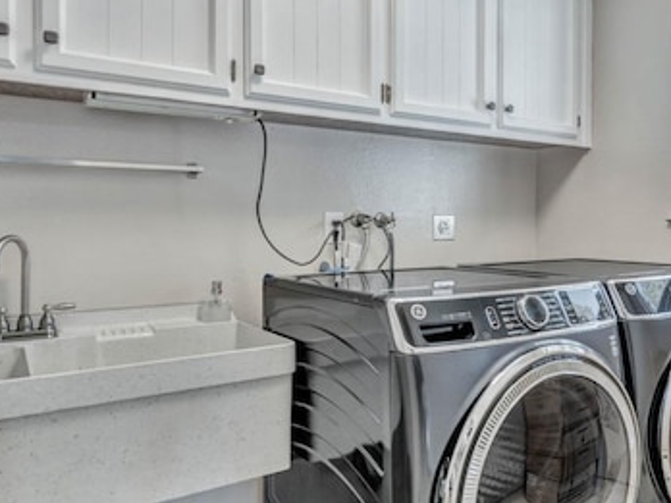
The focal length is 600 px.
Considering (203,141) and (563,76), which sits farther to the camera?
(563,76)

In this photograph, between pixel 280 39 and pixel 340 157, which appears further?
pixel 340 157

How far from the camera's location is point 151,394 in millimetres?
1385

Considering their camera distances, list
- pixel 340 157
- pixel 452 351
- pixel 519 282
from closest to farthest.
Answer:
pixel 452 351
pixel 519 282
pixel 340 157

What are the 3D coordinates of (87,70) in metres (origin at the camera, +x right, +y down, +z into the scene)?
(-0.61, -0.45, 1.61)

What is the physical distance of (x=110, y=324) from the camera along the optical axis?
1898 millimetres

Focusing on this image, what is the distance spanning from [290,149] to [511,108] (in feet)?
2.89

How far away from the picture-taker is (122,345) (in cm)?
180

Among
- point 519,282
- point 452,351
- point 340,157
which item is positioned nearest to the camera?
point 452,351

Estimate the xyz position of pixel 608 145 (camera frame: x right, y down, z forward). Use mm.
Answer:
(1199, -466, 2535)

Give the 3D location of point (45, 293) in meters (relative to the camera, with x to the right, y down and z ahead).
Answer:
(-0.83, 0.13, 1.86)

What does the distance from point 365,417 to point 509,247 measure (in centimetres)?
165

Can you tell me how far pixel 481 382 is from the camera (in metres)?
1.32

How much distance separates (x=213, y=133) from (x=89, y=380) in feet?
3.37

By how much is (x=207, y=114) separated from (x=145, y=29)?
322 millimetres

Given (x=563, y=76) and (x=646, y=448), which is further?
(x=563, y=76)

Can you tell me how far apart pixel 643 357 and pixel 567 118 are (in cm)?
125

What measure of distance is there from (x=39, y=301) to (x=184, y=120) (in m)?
0.71

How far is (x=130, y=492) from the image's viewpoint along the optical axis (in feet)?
4.54

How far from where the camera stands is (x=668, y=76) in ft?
7.56

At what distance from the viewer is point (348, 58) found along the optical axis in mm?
1974

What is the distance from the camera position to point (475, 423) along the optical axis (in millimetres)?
1293

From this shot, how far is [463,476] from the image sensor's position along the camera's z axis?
1275mm
